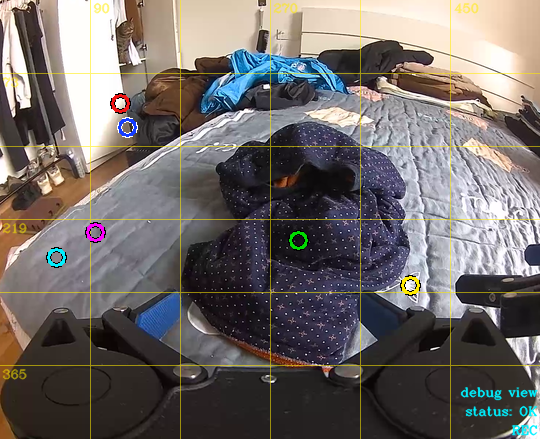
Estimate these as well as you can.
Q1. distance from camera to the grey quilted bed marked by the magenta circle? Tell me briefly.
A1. Roughly 35.2 centimetres.

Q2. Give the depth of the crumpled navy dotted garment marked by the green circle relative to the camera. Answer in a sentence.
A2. I'd estimate 25.1 centimetres.

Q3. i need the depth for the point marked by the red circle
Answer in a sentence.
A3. The point marked by the red circle sits about 162.3 centimetres away.

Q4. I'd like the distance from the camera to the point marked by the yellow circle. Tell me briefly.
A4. 27.5 centimetres.

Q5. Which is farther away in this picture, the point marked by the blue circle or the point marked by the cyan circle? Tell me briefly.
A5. The point marked by the blue circle, by depth.

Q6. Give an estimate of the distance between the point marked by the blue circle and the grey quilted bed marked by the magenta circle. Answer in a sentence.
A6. The distance is about 172.9 centimetres.

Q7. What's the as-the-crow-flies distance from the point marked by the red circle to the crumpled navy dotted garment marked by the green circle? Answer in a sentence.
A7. They're about 194.3 centimetres apart.

